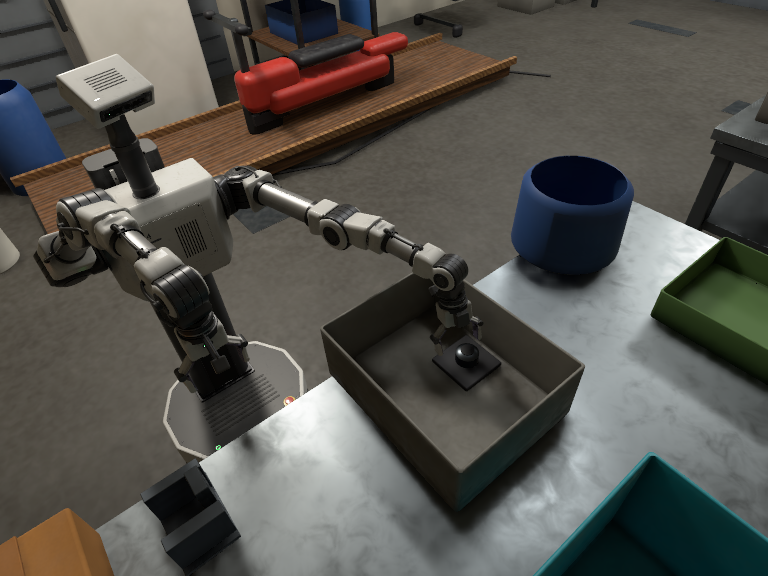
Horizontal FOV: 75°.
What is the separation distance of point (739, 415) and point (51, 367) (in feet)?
9.265

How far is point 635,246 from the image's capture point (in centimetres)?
162.2

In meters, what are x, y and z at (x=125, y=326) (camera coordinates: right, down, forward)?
(-1.381, 0.206, 2.677)

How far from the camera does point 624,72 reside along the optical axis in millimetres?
4714

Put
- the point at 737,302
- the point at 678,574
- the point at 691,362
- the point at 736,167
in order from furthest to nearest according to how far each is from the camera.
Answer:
the point at 736,167 > the point at 737,302 > the point at 691,362 > the point at 678,574

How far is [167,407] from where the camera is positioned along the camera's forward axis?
198.6 centimetres

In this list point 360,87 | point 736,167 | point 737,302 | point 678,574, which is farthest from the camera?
point 360,87

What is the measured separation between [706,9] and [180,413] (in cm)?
712.3

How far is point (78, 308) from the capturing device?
2799 mm

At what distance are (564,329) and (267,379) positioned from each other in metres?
1.214

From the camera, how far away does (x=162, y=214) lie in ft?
4.201

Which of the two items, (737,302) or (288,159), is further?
(288,159)

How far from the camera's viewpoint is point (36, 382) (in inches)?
95.94

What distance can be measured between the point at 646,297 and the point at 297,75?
3.198m

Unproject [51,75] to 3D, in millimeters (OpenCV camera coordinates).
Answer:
(-2858, -1826, 4307)

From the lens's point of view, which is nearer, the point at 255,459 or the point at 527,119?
the point at 255,459

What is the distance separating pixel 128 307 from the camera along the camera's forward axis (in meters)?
2.782

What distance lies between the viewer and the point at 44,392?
2391 mm

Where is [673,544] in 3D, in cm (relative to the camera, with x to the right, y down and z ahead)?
(51.8, 45.9, 89.6)

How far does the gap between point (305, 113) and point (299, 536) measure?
3698 mm

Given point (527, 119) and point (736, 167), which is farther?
point (527, 119)

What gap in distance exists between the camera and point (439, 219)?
3209mm

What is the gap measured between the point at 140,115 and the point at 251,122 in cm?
97.8
